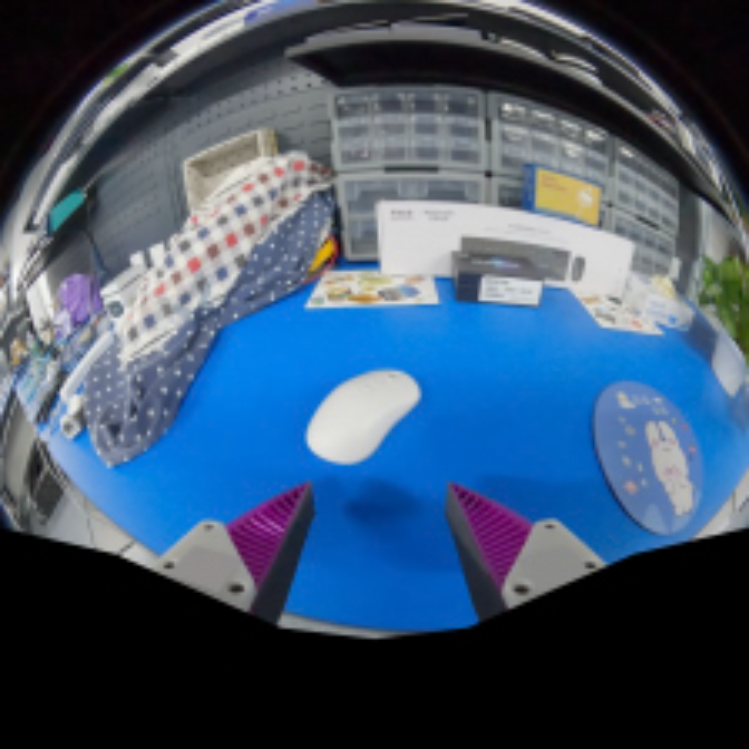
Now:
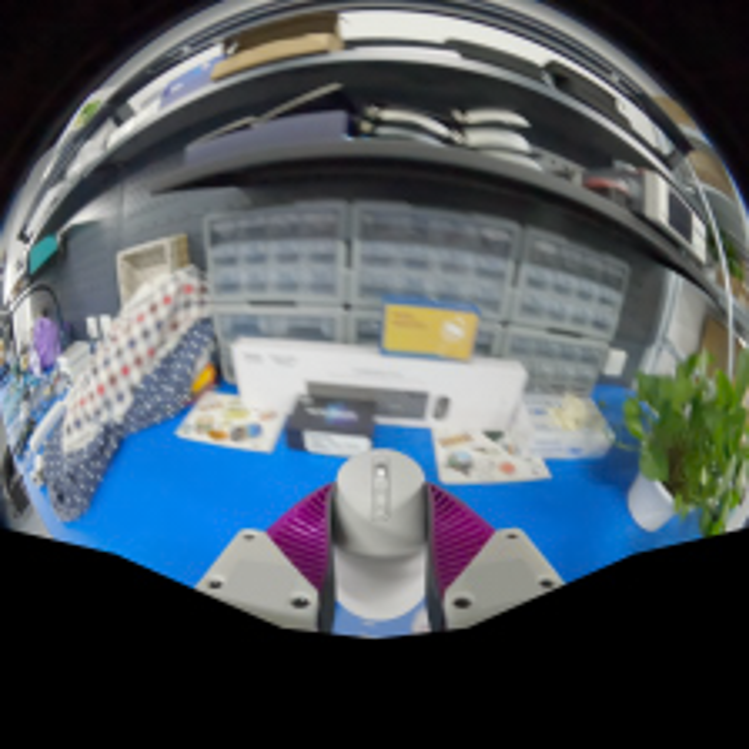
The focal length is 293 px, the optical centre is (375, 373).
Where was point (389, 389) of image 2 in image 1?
[539, 246]
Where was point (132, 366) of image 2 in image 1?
[240, 234]
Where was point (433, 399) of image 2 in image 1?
[572, 259]
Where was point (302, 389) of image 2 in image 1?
[456, 246]
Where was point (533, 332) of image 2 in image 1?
[628, 216]
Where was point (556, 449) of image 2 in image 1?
[662, 315]
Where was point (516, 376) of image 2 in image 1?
[628, 246]
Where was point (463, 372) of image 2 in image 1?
[594, 236]
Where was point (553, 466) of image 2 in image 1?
[663, 328]
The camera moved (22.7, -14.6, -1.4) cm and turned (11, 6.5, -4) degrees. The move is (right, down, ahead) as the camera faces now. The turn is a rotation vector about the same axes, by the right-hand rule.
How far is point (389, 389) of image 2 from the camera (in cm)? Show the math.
Match in image 1: (539, 246)
Lens distortion: too large to triangulate
Depth ≈ 50.4 cm
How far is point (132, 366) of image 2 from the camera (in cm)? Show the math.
Match in image 1: (240, 234)
Lens distortion: too large to triangulate
Depth ≈ 41.8 cm
